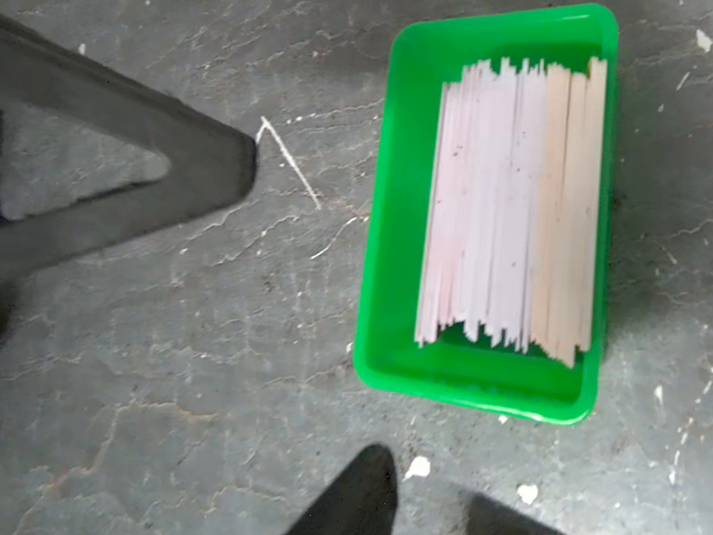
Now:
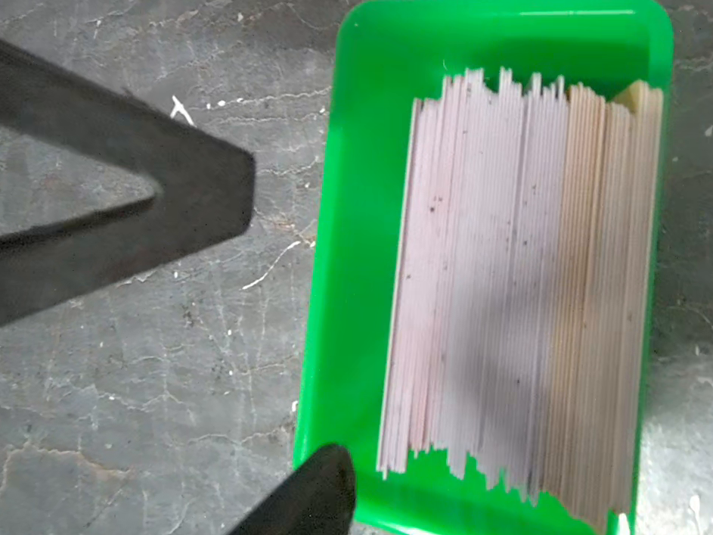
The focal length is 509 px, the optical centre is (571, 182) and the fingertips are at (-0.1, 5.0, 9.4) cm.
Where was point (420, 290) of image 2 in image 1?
[446, 210]
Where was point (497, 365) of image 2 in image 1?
[499, 255]
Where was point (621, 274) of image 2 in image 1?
[583, 183]
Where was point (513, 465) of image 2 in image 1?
[510, 324]
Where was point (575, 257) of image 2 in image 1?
[552, 176]
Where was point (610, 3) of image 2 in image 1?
[575, 11]
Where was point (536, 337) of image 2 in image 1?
[526, 232]
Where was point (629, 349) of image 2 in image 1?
[589, 234]
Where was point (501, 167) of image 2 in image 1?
[502, 121]
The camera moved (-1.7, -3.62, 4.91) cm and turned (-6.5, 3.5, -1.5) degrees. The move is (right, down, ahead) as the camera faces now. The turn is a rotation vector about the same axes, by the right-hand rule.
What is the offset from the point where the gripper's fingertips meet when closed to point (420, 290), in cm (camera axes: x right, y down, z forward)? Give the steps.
Match in image 1: (446, 210)
Lens distortion: small
Corrected for the turn = (446, 210) rotated by (6.5, -3.5, 1.5) degrees = (412, 148)
Disparity in y = 148 − 290 = -142 px
Pixels from centre = 148 − 182 = -34 px
Depth = (focal length × move down − pixels from centre × move ahead) ÷ disparity = (509 × (-3.62) − (-34) × 4.91) ÷ (-142) = (-1842.58 − (-166.94)) ÷ (-142) = -1675.64 ÷ (-142) = 11.8 cm
Right of the camera ≈ -3.5 cm
Down from the camera ≈ 2.3 cm
From the fingertips = (right, down, depth) − fingertips = (-3.5, 2.3, 11.8) − (-0.1, 5.0, 9.4) = (-3.4, -2.7, 2.4) cm
Between the fingers? no
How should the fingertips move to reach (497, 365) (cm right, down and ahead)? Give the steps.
Match in image 1: (499, 255)
Lens distortion: small
Corrected for the turn = (499, 255) rotated by (6.5, -3.5, 1.5) degrees = (467, 195)
Disparity in y = 195 − 365 = -170 px
Pixels from centre = 195 − 182 = 13 px
Depth = (focal length × move down − pixels from centre × move ahead) ÷ disparity = (509 × (-3.62) − 13 × 4.91) ÷ (-170) = (-1842.58 − 63.83) ÷ (-170) = -1906.41 ÷ (-170) = 11.2 cm
Right of the camera ≈ -1.6 cm
Down from the camera ≈ 3.8 cm
From the fingertips = (right, down, depth) − fingertips = (-1.6, 3.8, 11.2) − (-0.1, 5.0, 9.4) = (-1.5, -1.2, 1.8) cm
Between the fingers? no
